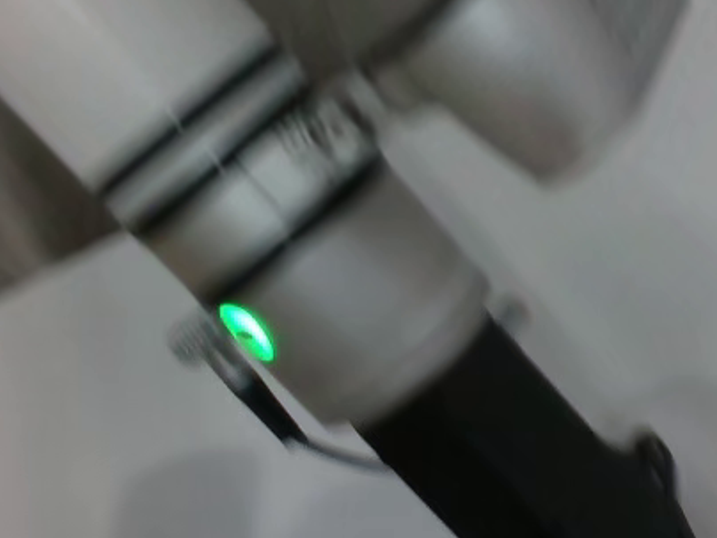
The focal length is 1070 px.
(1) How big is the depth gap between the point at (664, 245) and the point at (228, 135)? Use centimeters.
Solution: 28.3
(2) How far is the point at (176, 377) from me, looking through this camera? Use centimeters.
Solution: 61.9
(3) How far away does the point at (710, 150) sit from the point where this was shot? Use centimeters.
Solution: 60.3
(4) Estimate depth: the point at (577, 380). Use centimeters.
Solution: 51.5
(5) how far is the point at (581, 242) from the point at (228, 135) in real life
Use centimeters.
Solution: 34.3
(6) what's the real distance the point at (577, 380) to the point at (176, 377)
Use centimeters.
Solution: 23.4
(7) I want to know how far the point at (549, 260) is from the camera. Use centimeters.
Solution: 58.1
